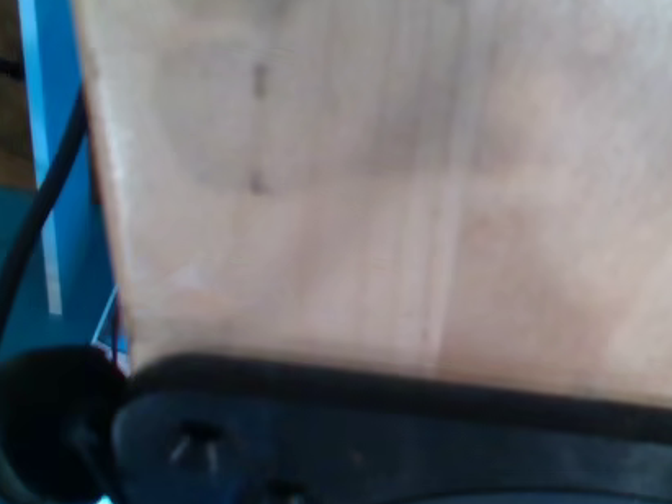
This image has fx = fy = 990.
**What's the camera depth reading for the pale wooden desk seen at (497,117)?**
approximately 4.2 in

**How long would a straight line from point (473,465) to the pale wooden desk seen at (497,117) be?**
approximately 2.1 in

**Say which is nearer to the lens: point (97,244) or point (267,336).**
point (267,336)

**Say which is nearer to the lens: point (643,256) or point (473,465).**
point (643,256)

